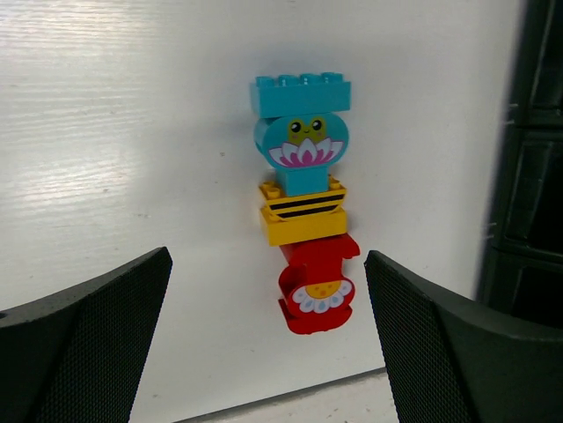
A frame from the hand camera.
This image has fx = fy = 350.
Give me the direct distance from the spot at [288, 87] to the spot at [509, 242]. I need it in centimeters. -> Approx. 26.2 centimeters.
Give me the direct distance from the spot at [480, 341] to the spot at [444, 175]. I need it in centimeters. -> Approx. 28.0 centimeters.
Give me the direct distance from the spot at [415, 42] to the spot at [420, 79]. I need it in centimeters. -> Approx. 2.8 centimeters.
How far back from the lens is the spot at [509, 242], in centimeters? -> Approx. 32.4 centimeters.
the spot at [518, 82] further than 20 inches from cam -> No.
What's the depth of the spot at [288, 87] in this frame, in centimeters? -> Approx. 21.5 centimeters.
